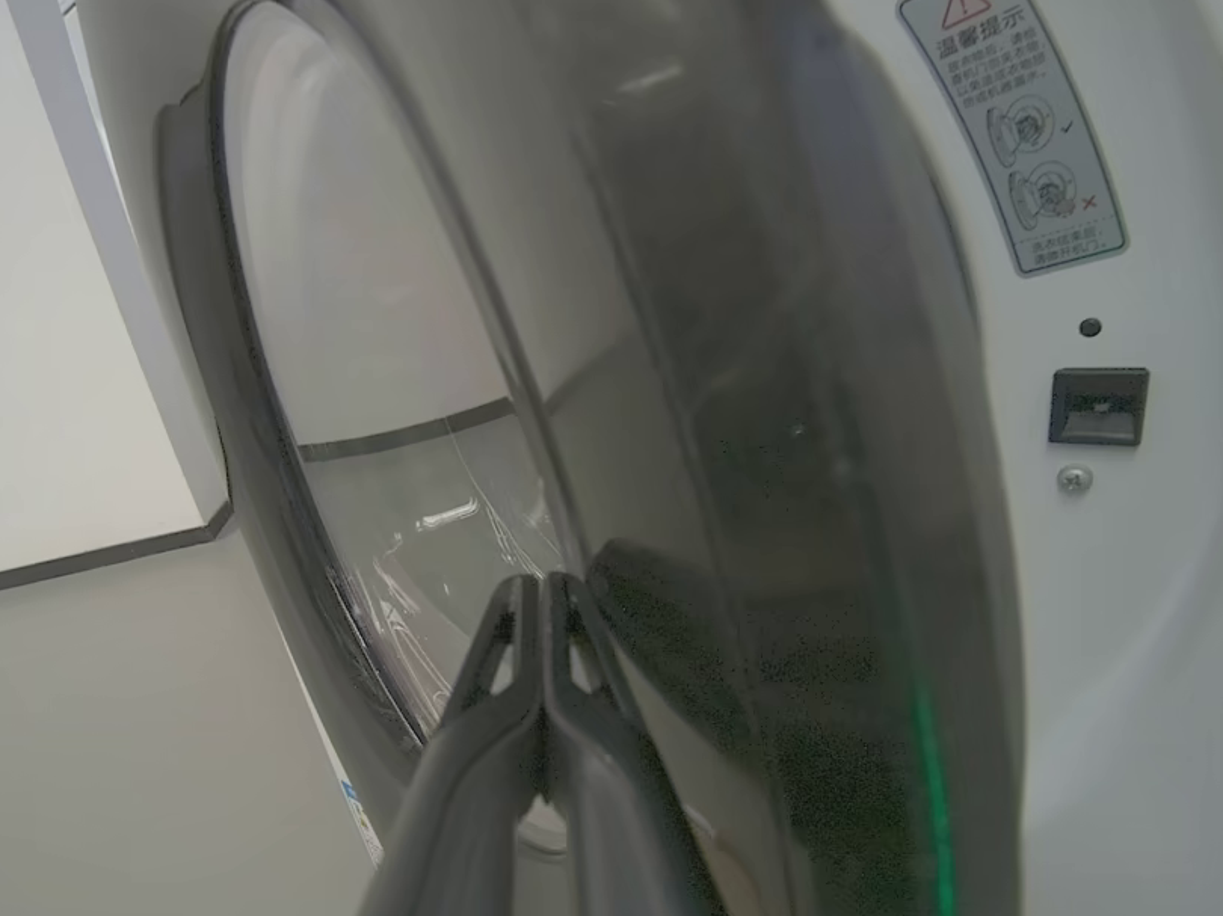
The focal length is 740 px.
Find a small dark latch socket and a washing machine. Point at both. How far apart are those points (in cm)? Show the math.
Small dark latch socket: at (1098, 405), depth ≈ 16.6 cm
Washing machine: at (1213, 611), depth ≈ 16.3 cm
Offset across the image ≈ 5.4 cm
Depth offset = 16.6 − 16.3 = 0.3 cm
Straight-line distance = √(offset across the image² + depth offset²) = √(5.4² + 0.3²) = 5.4 cm
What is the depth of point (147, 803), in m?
0.747
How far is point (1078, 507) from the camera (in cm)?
17.7
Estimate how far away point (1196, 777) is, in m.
0.171
